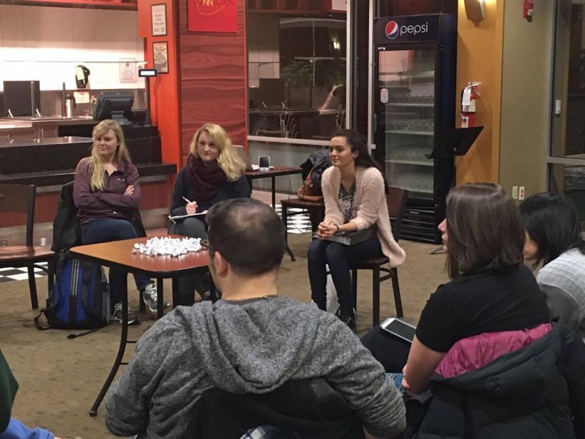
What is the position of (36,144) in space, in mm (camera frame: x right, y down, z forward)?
(-2129, -622, 7148)

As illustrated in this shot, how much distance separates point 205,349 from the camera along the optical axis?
1638mm

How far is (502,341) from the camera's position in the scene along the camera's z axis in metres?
2.16

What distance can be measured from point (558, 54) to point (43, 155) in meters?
4.60

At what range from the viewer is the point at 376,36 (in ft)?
25.9

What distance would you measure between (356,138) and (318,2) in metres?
5.62

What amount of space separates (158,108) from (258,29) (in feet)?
10.4

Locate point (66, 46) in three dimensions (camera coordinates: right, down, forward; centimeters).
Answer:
(-297, -228, 1130)

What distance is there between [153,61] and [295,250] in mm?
2313

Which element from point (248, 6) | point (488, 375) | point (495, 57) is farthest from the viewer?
point (248, 6)

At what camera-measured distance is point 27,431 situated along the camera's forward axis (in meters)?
1.98

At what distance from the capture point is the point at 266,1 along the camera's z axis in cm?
1066

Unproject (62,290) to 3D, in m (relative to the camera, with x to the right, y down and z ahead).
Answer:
(-1.33, 0.41, 4.97)

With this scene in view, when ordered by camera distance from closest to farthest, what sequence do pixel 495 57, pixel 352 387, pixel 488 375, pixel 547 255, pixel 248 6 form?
1. pixel 352 387
2. pixel 488 375
3. pixel 547 255
4. pixel 495 57
5. pixel 248 6

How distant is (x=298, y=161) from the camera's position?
10.2 m

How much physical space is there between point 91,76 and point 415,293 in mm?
7151

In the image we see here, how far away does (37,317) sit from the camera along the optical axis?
16.8ft

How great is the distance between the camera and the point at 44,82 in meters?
11.2

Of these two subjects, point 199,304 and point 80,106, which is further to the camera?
point 80,106

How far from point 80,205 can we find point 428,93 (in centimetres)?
391

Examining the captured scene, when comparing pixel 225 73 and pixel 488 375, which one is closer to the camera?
pixel 488 375

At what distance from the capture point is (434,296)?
87.0 inches

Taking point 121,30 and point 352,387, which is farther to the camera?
point 121,30
